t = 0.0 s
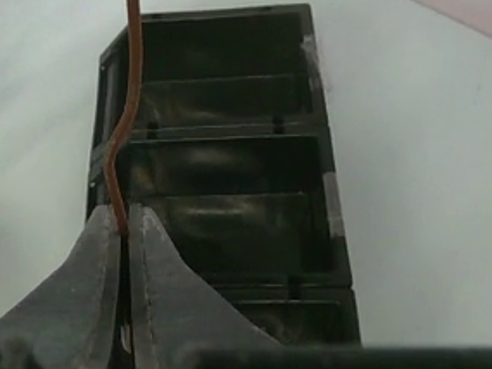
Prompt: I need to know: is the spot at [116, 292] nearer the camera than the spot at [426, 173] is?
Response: yep

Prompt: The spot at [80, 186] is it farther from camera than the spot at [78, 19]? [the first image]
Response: nope

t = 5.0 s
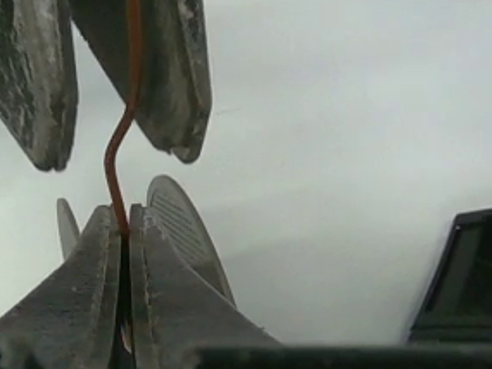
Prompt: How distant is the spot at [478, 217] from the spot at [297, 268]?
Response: 5.9 inches

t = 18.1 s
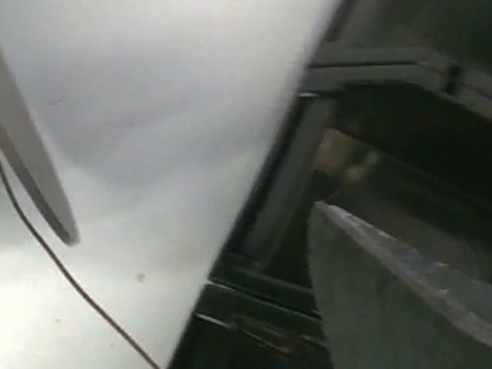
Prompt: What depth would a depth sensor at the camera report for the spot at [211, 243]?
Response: 14.0 inches

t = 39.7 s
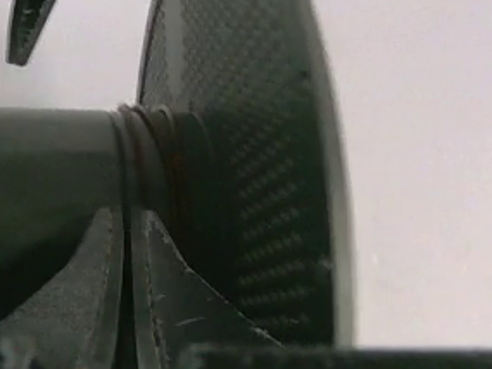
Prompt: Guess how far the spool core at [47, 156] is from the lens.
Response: 6.2 inches

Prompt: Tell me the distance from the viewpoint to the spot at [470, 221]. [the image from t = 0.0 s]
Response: 21.0 inches

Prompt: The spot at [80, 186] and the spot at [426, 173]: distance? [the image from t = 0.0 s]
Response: 10.9 inches

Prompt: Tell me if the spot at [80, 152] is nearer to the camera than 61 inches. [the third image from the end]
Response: yep

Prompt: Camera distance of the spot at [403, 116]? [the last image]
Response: 14.4 inches

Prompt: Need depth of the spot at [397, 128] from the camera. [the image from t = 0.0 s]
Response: 22.8 inches

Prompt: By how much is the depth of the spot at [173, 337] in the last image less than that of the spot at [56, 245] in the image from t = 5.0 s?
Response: 18.9 inches

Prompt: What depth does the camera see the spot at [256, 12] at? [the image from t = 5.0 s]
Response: 30.5 inches

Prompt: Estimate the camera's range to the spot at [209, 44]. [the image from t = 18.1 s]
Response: 15.1 inches

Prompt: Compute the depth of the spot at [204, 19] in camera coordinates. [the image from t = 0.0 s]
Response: 21.3 inches

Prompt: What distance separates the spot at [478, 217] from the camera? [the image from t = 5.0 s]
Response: 22.8 inches

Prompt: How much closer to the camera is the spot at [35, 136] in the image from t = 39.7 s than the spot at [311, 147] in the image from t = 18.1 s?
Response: 6.8 inches

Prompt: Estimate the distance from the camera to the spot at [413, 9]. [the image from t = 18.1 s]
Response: 16.1 inches

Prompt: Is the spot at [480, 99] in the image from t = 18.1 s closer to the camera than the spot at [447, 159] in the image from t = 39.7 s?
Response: yep

